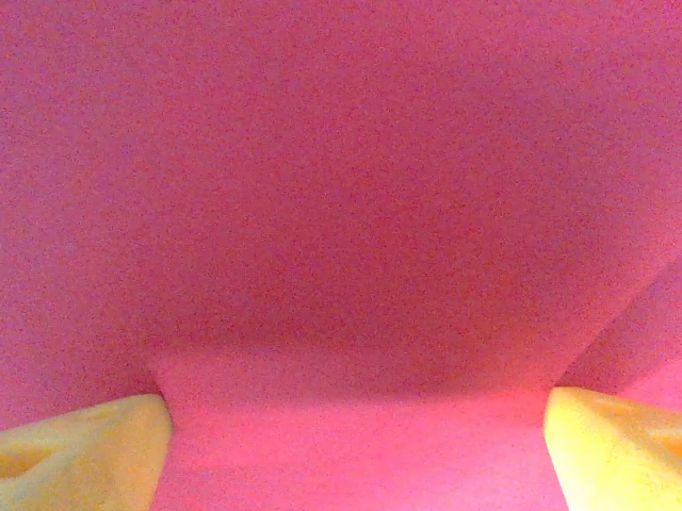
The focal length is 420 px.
**Question:** Give the sideways, vertical and forward/back distances from the fingertips to the red paper at [341, 214]. Measure in metres. No need to be exact.
**Answer:** Left: 0.00 meters, up: 0.05 meters, forward: 0.00 meters.

